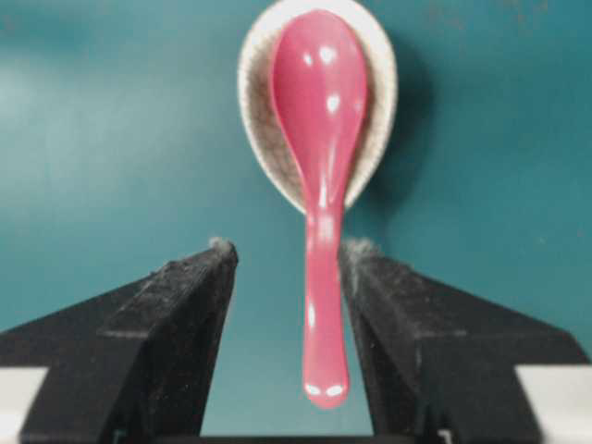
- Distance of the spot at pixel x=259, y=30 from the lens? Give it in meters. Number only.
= 0.242
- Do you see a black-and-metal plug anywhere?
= no
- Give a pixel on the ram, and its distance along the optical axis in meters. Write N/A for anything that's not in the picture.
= N/A
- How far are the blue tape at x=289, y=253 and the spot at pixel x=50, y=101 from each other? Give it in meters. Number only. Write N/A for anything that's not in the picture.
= N/A
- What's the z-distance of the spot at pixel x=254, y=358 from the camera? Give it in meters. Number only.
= 0.267
